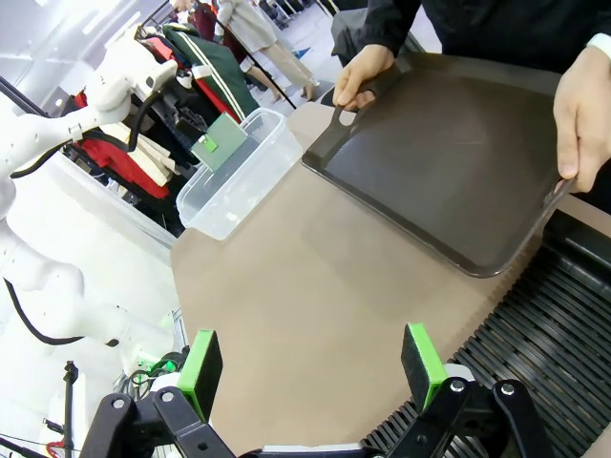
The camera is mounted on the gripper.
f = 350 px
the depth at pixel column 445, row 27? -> About 438 mm from the camera.
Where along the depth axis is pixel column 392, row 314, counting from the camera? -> It's 421 mm away.
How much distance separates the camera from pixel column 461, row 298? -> Approximately 372 mm.
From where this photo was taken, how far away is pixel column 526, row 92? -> Roughly 358 mm.
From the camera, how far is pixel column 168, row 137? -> I'd say 1793 mm.
